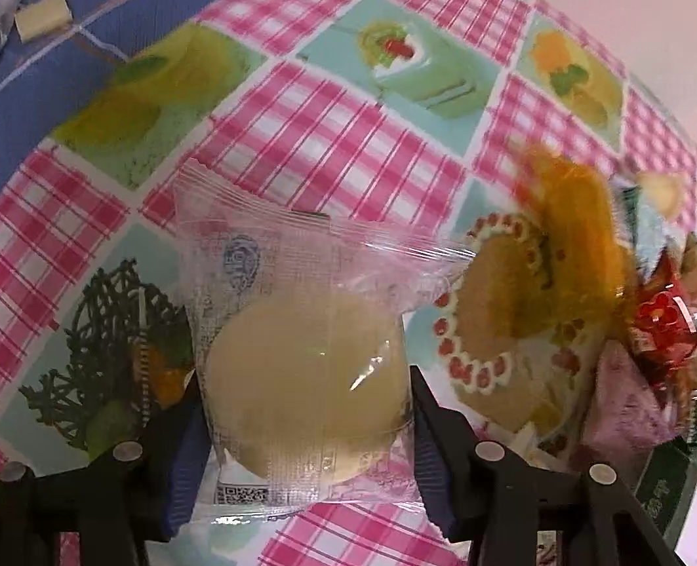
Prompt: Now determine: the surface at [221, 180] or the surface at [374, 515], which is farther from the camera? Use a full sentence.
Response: From the camera's viewpoint, the farther of the surface at [221, 180] and the surface at [374, 515] is the surface at [221, 180].

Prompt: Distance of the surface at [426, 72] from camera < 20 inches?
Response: yep

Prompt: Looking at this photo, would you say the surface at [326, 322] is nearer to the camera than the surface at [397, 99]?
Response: yep

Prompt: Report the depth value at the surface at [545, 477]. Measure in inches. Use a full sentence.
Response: The distance between the camera and the surface at [545, 477] comes out to 2.8 inches.

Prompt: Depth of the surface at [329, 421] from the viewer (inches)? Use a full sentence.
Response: From where the picture was taken, the surface at [329, 421] is about 3.5 inches away.

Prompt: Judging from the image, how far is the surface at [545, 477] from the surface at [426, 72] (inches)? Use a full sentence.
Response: The direct distance between the surface at [545, 477] and the surface at [426, 72] works out to 9.1 inches.

